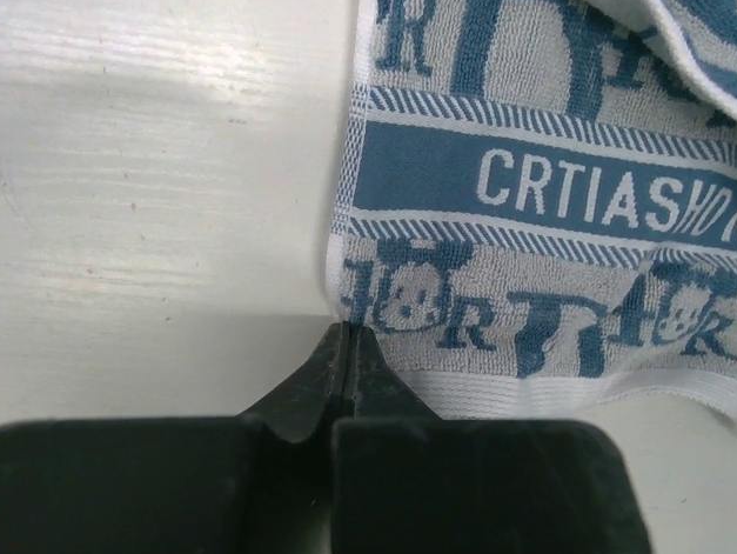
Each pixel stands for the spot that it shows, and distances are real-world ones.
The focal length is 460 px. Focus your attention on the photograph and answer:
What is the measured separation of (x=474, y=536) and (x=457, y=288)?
117mm

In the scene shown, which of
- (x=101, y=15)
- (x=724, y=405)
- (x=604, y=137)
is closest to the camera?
(x=101, y=15)

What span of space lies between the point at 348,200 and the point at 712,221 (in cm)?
12.0

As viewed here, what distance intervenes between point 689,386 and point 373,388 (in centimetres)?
14.0

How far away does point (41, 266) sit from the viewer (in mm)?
130

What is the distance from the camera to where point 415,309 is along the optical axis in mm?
144

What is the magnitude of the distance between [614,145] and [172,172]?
0.131 meters

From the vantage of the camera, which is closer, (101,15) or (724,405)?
(101,15)

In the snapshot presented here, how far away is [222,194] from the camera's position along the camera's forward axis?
0.133 m

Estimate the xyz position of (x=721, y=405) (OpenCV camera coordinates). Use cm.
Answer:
(13.4, 4.9, 17.2)

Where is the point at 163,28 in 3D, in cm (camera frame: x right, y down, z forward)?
(-5.3, -6.4, 11.9)

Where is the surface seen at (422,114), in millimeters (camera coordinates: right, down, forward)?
(15, -45, 129)

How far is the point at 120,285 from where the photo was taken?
0.135m

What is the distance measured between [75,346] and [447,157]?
0.408ft

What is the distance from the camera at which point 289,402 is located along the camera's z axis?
0.085m

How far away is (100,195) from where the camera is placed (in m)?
0.127

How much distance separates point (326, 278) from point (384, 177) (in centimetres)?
3.5

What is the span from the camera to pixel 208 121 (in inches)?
4.99

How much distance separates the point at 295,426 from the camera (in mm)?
71

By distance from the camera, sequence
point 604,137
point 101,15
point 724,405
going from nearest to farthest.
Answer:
point 101,15, point 604,137, point 724,405

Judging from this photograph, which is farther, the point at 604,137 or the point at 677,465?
the point at 677,465

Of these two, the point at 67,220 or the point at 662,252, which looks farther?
the point at 662,252

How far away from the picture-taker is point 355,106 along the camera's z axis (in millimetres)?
127
